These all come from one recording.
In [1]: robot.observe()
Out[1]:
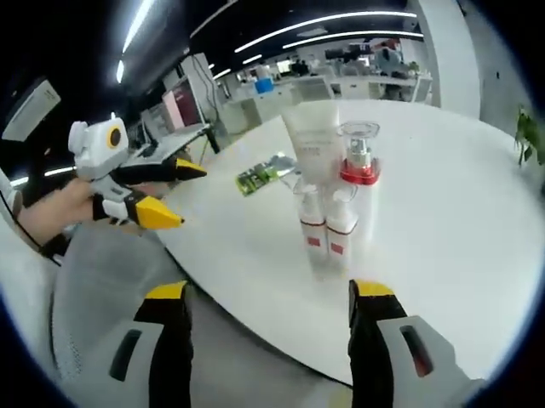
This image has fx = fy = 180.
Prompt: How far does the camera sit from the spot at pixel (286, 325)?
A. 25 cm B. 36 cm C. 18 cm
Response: C. 18 cm

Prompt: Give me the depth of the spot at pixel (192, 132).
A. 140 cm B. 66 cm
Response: B. 66 cm

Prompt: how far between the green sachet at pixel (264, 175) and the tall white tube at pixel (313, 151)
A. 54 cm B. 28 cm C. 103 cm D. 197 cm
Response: B. 28 cm

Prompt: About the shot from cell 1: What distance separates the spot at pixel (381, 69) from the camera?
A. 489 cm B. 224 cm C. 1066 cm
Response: B. 224 cm

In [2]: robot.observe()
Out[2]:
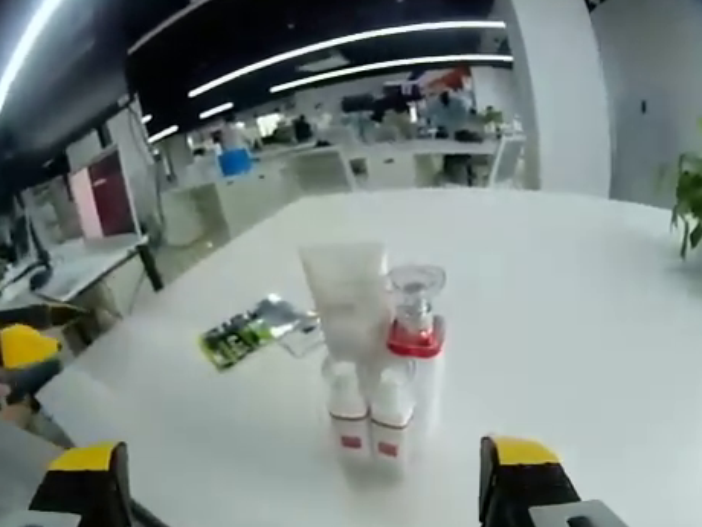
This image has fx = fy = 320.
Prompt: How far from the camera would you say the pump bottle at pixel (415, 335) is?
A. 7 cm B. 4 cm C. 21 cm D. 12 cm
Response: C. 21 cm

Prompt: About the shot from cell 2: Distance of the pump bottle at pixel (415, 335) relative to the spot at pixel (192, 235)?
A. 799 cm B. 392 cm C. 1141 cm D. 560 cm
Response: B. 392 cm

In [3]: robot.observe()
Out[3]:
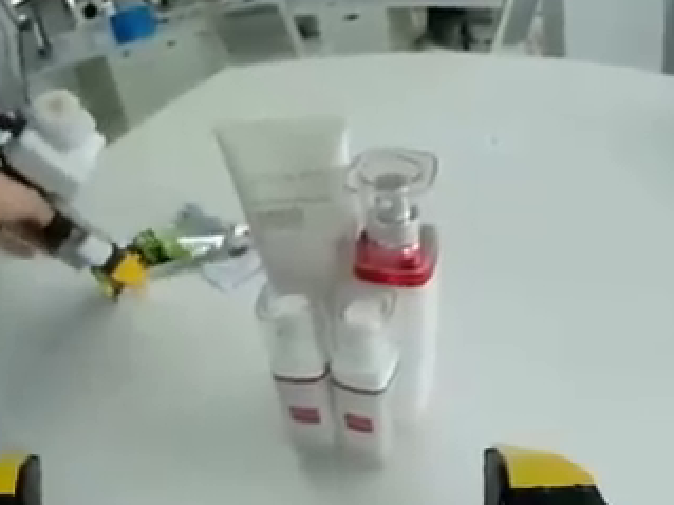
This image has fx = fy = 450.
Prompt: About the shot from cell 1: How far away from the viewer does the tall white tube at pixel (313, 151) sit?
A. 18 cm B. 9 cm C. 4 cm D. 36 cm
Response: A. 18 cm

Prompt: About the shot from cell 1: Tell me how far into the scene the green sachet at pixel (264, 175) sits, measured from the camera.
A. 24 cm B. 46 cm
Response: B. 46 cm

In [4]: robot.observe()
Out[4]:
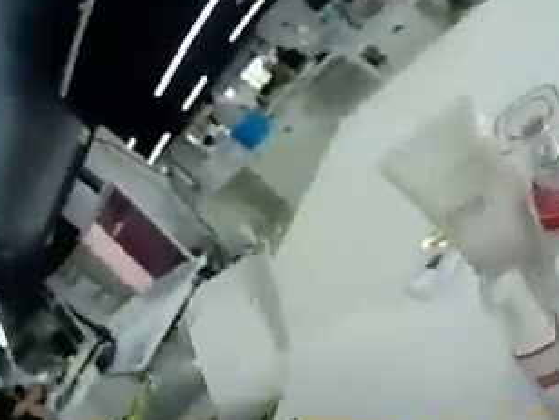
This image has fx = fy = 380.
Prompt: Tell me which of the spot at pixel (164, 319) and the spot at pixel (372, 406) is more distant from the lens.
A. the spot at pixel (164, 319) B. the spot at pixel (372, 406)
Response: A. the spot at pixel (164, 319)

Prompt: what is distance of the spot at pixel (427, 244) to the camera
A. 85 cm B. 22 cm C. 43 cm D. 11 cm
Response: C. 43 cm

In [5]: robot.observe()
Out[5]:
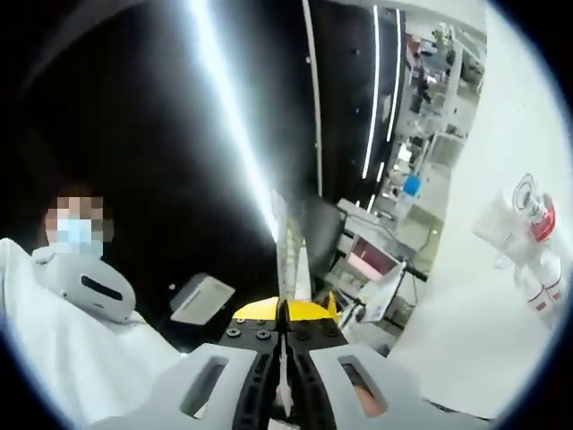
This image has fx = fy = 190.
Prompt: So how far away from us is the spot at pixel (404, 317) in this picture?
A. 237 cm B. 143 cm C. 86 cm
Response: B. 143 cm

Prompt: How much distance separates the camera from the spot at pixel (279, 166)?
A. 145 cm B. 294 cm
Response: B. 294 cm

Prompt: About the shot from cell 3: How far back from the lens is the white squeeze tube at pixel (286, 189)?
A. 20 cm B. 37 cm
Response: A. 20 cm

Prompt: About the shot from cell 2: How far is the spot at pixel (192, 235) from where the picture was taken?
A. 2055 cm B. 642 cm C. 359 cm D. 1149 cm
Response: C. 359 cm

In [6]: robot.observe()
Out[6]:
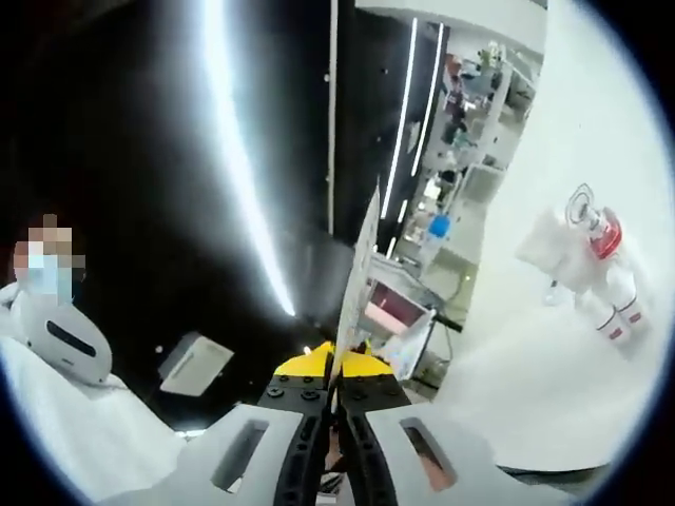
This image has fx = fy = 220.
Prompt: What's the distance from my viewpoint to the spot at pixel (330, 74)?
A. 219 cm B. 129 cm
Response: A. 219 cm

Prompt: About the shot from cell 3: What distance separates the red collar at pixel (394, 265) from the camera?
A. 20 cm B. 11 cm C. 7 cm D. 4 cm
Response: A. 20 cm

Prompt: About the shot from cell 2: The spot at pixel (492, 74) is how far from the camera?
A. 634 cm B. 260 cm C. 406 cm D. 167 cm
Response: C. 406 cm

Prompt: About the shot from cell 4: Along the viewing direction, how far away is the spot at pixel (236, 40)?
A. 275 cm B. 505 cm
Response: B. 505 cm

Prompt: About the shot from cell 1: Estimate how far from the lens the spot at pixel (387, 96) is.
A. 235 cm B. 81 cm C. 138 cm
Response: A. 235 cm

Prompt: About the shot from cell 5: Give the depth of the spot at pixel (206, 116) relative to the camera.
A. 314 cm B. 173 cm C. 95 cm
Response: B. 173 cm

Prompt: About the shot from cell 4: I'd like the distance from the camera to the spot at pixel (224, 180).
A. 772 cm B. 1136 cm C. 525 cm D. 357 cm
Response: D. 357 cm

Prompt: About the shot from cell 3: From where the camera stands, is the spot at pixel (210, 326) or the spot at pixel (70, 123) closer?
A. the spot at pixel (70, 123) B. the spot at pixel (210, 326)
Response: A. the spot at pixel (70, 123)

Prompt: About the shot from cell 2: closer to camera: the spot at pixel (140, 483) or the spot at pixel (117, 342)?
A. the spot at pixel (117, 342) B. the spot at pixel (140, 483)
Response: B. the spot at pixel (140, 483)

